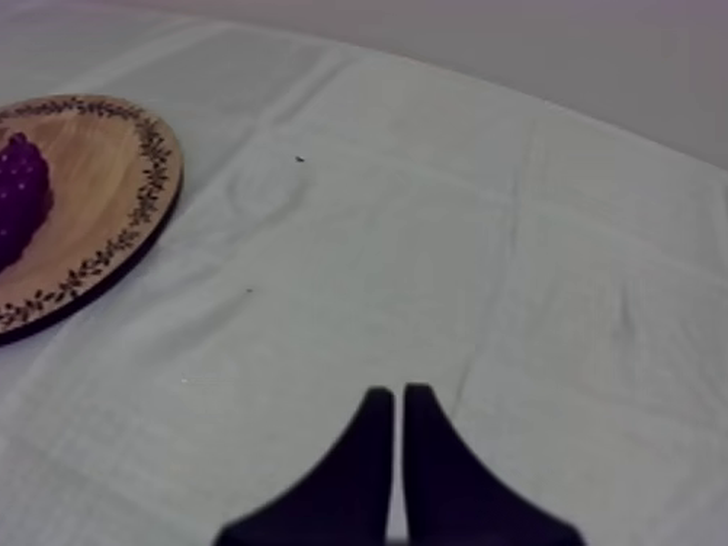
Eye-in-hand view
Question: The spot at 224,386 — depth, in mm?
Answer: 290

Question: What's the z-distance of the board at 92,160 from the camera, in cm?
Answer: 39.2

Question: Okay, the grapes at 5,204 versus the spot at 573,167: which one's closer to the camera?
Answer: grapes at 5,204

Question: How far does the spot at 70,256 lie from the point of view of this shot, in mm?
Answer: 324

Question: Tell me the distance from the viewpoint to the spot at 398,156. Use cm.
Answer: 45.8

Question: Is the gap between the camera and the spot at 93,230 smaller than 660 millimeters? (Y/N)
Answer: Y

